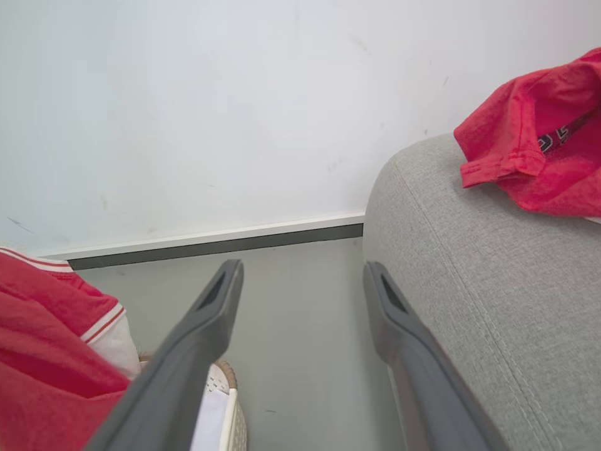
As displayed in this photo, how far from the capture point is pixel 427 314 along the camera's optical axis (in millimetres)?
249

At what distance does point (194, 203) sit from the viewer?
0.76 metres

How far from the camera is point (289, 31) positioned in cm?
55.6

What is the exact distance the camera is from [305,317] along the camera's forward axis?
0.63 m

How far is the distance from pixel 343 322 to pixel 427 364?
566mm

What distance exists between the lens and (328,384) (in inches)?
19.80

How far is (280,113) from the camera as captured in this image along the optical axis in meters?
0.64

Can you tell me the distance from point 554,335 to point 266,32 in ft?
1.96

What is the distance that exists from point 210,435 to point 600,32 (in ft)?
3.12

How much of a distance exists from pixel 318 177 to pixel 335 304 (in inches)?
11.43

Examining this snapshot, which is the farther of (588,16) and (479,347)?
(588,16)

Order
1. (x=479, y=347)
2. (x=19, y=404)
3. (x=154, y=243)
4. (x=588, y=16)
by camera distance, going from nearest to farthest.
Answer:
(x=479, y=347), (x=19, y=404), (x=588, y=16), (x=154, y=243)

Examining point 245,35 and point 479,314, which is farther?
point 245,35

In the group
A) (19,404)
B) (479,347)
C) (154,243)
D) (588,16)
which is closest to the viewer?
(479,347)

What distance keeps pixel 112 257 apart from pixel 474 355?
91.3cm

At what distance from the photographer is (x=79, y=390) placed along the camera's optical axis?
0.32 meters

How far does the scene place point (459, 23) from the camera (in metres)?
0.54

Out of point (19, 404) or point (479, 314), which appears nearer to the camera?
point (479, 314)

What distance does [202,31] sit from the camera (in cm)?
55.8

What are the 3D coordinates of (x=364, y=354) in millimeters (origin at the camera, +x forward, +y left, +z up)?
(537, -115, -236)

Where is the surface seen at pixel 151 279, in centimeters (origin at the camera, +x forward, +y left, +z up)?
(80.1, 39.6, -14.3)

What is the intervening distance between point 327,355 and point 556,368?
433 millimetres

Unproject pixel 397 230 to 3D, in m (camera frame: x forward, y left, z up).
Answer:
(0.338, -0.107, -0.005)
